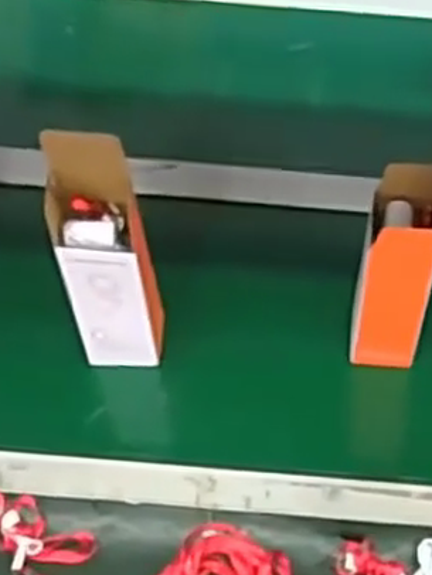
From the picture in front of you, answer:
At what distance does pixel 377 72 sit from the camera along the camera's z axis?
1173 mm

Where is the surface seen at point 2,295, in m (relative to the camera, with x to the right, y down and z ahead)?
(-0.212, 0.009, 1.002)

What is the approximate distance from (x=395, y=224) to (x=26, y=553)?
40.5cm

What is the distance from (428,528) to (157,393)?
295 mm

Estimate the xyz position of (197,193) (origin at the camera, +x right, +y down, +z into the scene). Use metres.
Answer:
(-0.018, -0.096, 1.015)

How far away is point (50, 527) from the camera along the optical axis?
818 mm

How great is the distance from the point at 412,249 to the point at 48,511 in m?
0.374

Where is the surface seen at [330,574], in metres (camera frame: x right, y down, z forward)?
(0.094, 0.236, 0.782)

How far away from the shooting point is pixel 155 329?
887 mm

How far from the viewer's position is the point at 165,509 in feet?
2.721

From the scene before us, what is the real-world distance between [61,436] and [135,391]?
16.9cm

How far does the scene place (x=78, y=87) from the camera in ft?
5.915

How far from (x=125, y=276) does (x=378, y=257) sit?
7.97 inches

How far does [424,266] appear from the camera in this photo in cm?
76.2

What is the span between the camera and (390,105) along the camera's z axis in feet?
3.892

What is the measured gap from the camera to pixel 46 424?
41.23 inches

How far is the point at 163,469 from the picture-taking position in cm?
84.3

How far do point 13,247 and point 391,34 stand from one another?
50.3 cm
